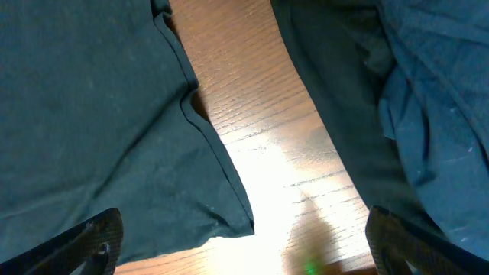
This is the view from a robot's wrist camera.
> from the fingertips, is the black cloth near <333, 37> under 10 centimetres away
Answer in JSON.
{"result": false}
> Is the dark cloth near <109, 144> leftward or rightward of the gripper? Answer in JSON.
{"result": "left"}
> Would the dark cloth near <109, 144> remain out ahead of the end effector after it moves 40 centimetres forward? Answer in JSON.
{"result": false}
